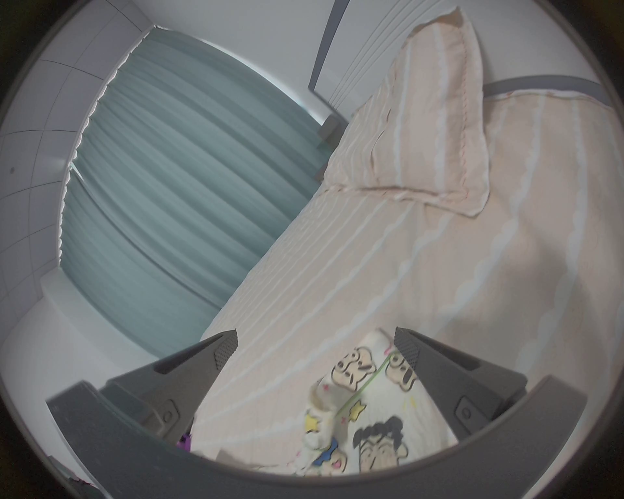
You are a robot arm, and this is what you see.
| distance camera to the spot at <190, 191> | 107.7 cm |
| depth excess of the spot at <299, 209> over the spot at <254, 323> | 82.8 cm |
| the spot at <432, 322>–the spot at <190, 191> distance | 149.9 cm |
